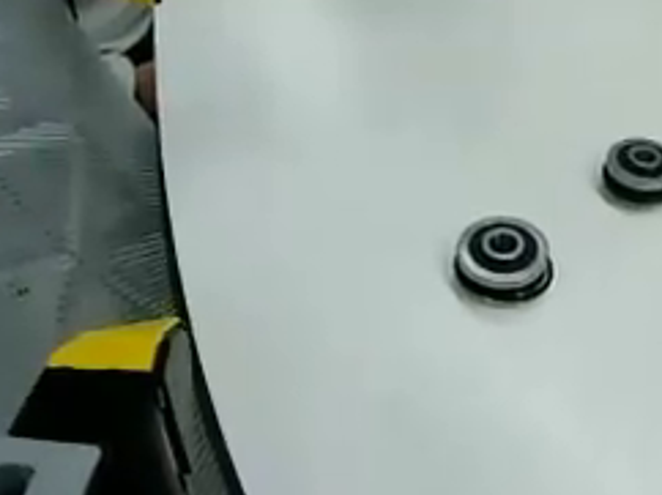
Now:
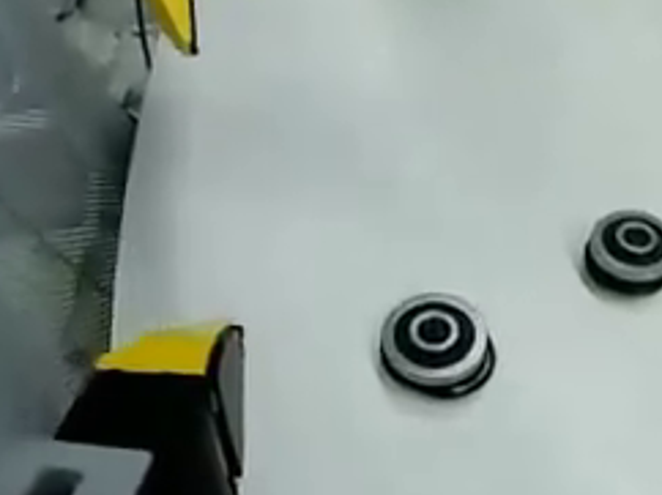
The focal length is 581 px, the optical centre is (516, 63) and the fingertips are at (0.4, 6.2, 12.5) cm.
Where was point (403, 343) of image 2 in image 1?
[477, 255]
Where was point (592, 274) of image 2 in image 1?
[609, 188]
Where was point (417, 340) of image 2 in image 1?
[489, 252]
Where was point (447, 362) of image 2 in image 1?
[517, 268]
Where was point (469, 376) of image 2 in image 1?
[533, 280]
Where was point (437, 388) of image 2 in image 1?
[506, 292]
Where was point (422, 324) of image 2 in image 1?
[492, 239]
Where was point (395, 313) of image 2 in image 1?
[466, 232]
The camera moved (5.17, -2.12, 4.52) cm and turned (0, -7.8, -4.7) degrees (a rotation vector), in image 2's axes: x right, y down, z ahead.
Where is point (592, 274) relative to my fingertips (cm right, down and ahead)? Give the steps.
In image 1: (609, 188)
Lens distortion: small
Without the rotation = (609, 188) rotated by (0, 7.8, 4.7) degrees = (681, 203)
Parallax in x = 681 - 592 = 89 px
Pixels from centre = 681 - 516 = 165 px
Depth = (focal length * move right - pixels from centre * move ahead) / parallax = (581 * 5.17 - 165 * 4.52) / 89 = (3003.77 - 745.8) / 89 = 2257.97 / 89 = 25.4 cm
Right of the camera: about 3.5 cm
Down from the camera: about 9.7 cm
Offset = (right, down, depth) - fingertips = (3.5, 9.7, 25.4) - (0.4, 6.2, 12.5) = (3.1, 3.5, 12.9) cm
Between the fingers? no
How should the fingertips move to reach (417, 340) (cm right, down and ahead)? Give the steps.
In image 1: (489, 252)
Lens distortion: significant, but it mostly cancels in the depth
Without the rotation = (489, 252) rotated by (0, 7.8, 4.7) degrees = (553, 253)
Parallax in x = 553 - 417 = 136 px
Pixels from centre = 553 - 516 = 37 px
Depth = (focal length * move right - pixels from centre * move ahead) / parallax = (581 * 5.17 - 37 * 4.52) / 136 = (3003.77 - 167.24) / 136 = 2836.53 / 136 = 20.9 cm
Right of the camera: about -3.9 cm
Down from the camera: about 11.0 cm
Offset = (right, down, depth) - fingertips = (-3.9, 11.0, 20.9) - (0.4, 6.2, 12.5) = (-4.3, 4.8, 8.4) cm
Between the fingers? no
